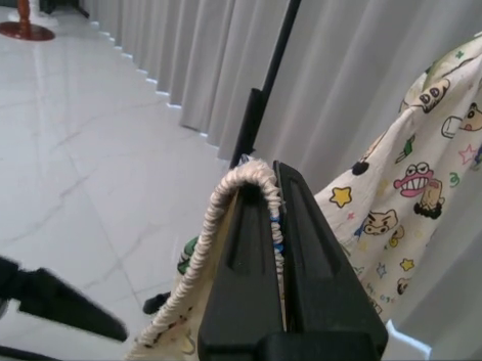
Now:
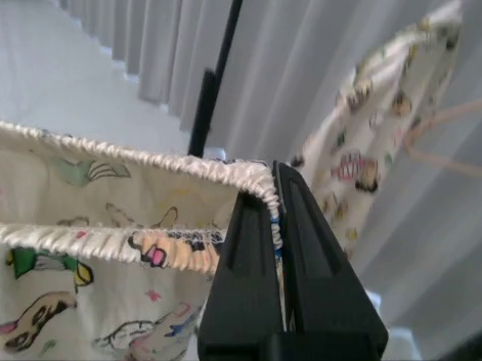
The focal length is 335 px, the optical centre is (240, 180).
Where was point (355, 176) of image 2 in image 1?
[419, 194]
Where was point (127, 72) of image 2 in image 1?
[170, 102]
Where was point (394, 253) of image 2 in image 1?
[450, 295]
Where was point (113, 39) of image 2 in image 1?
[159, 71]
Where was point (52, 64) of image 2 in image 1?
[103, 93]
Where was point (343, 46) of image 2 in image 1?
[392, 72]
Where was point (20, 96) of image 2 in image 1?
[71, 121]
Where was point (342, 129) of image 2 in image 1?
[412, 133]
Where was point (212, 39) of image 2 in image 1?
[256, 69]
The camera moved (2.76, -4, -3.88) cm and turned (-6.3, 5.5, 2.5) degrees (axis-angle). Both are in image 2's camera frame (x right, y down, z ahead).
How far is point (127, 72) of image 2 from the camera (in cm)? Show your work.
In image 1: (170, 102)
Lens distortion: small
Corrected for the turn = (170, 102) rotated by (6.3, -5.5, -2.5) degrees = (128, 63)
Disparity in y = 63 - 72 = -9 px, too small to triangulate
Depth ≈ 214.9 cm
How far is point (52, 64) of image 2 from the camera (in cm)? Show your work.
In image 1: (103, 93)
Lens distortion: small
Corrected for the turn = (103, 93) rotated by (6.3, -5.5, -2.5) degrees = (53, 55)
Disparity in y = 55 - 64 = -9 px, too small to triangulate
Depth ≈ 199.4 cm
